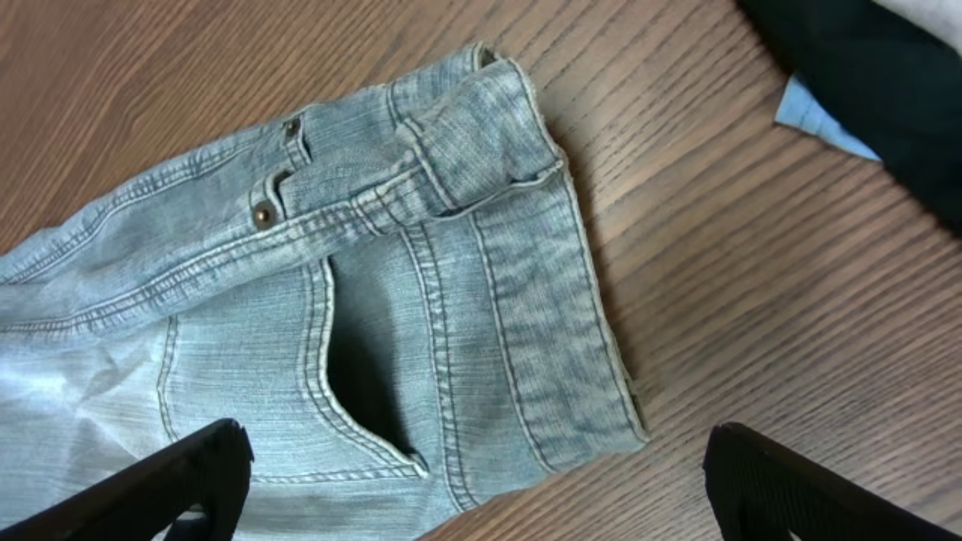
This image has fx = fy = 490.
How far ahead, along the approach direction, is the metal rivet at pixel (269, 215) from the gripper fingers? Roughly is fine. Say it as you would aloud.

Eleven centimetres

please estimate depth for the pocket at pixel (361, 374)
Roughly is fine. Say it as you would aloud.

Twenty-three centimetres

From the jaws, how far left or right is the metal rivet at pixel (269, 215)? Roughly is fine. Say it as you would aloud.

Eight centimetres left

Which way, up or down in the wrist camera picture, should the jaws move so they point straight at the metal rivet at pixel (269, 215)?

Up

